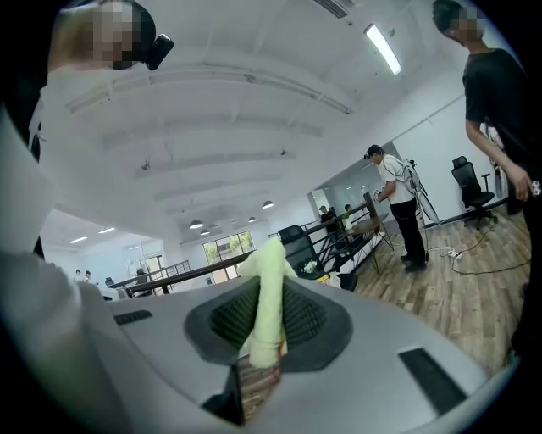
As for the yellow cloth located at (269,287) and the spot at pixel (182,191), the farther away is the spot at pixel (182,191).
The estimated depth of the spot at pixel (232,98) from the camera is 1.93 metres.
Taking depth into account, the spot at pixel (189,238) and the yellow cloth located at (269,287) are 7.12 metres apart.
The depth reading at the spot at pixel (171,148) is 2.41 metres.
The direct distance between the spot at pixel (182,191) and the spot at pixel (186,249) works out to 3.35 metres.
